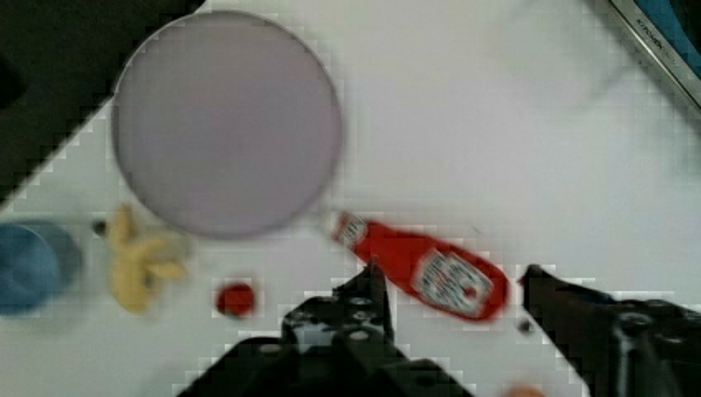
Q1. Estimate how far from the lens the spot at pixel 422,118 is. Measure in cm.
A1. 57.5 centimeters from the camera.

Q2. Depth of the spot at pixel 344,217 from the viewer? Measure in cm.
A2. Its depth is about 56.6 centimeters.

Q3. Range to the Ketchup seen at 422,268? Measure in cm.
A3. Somewhere near 54.5 centimeters.

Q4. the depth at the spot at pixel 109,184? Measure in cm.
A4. It's about 55.8 centimeters away.

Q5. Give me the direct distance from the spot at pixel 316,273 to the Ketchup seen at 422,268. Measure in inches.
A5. Approximately 4.6 inches.

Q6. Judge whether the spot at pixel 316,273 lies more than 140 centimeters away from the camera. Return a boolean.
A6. false

